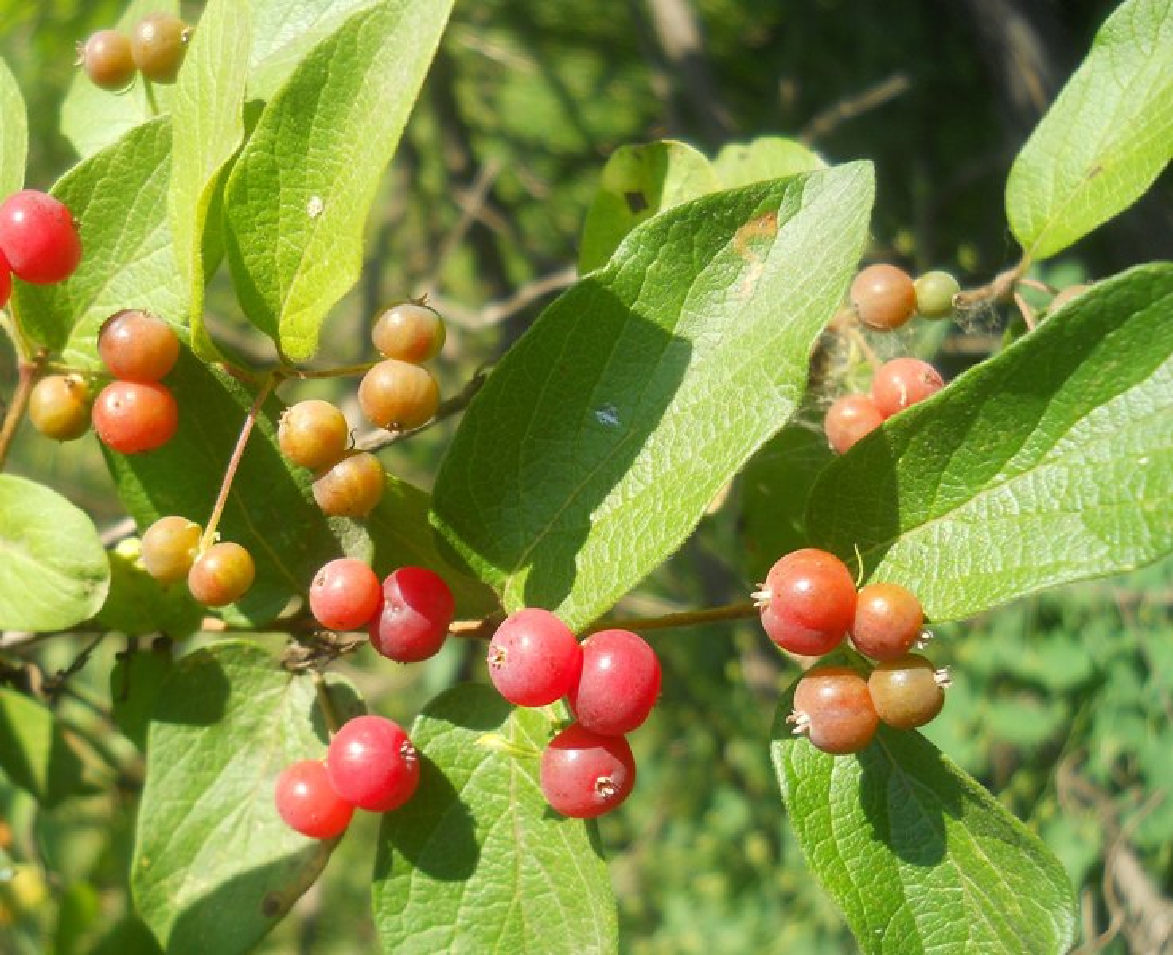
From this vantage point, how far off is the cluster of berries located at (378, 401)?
13.5 cm
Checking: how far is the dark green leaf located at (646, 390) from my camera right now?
12.9 cm
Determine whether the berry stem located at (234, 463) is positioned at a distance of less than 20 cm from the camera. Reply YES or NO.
YES
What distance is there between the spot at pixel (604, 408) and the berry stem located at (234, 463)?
2.7 cm
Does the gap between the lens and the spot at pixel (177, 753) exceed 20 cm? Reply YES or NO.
NO
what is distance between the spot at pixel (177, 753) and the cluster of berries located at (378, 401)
3.4 cm
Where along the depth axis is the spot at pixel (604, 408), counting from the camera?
13.1 cm
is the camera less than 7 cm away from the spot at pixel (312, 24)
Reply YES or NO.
NO
